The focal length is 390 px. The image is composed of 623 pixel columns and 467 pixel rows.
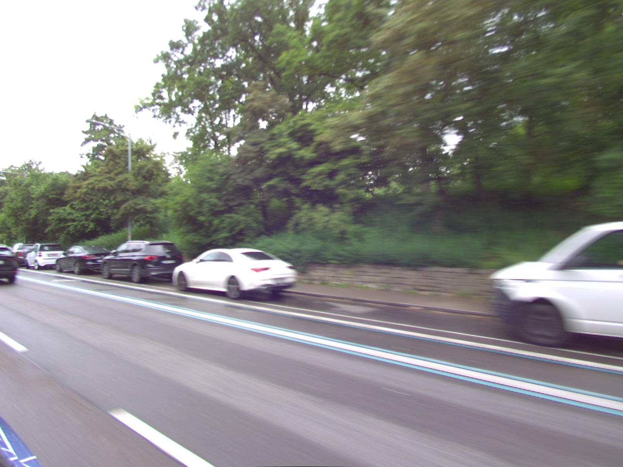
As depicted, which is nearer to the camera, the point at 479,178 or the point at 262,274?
the point at 262,274

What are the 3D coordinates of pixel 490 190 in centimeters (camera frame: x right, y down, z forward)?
(710, -166, 1552)

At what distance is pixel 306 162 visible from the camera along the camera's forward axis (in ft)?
58.1

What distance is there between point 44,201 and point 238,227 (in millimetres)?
23423

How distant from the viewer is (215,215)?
18039 millimetres

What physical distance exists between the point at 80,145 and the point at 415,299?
34.7m

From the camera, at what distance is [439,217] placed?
12693 millimetres

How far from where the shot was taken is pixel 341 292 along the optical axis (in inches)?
472

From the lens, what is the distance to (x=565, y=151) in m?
12.2

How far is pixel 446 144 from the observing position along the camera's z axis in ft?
35.7

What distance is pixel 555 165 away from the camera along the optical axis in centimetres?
1383

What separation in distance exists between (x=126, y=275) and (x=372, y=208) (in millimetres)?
10949

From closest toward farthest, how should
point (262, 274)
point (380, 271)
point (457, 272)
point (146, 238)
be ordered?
point (262, 274) < point (457, 272) < point (380, 271) < point (146, 238)

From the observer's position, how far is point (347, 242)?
13917 mm

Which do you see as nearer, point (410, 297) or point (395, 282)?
point (410, 297)

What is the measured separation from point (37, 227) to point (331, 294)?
38.7m

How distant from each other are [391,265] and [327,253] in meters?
2.57

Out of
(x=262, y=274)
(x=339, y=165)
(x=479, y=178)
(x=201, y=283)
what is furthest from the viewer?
(x=339, y=165)

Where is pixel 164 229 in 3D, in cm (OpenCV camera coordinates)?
(-1048, -30, 2743)

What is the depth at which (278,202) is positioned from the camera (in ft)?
75.4

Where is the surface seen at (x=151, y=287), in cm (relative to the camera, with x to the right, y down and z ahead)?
(-583, 191, 1410)

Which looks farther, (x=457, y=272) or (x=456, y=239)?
(x=456, y=239)

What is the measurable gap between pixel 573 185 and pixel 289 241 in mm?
10407
